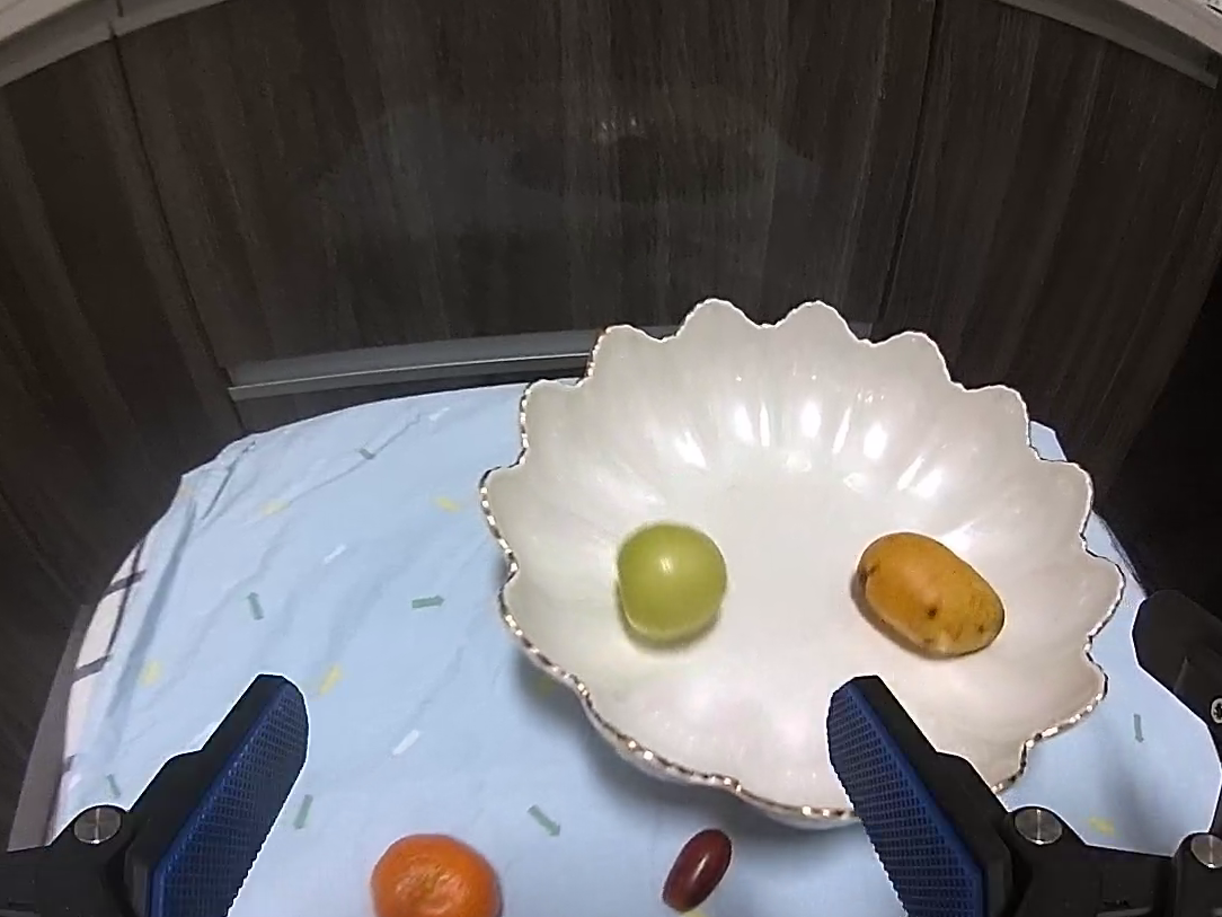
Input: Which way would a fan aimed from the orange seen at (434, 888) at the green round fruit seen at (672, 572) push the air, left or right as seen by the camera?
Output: right
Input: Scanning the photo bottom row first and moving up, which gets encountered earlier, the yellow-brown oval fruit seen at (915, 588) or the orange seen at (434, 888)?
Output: the orange
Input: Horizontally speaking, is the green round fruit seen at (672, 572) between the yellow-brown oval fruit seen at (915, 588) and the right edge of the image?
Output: no
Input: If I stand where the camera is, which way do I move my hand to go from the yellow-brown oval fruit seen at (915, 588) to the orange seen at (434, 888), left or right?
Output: left
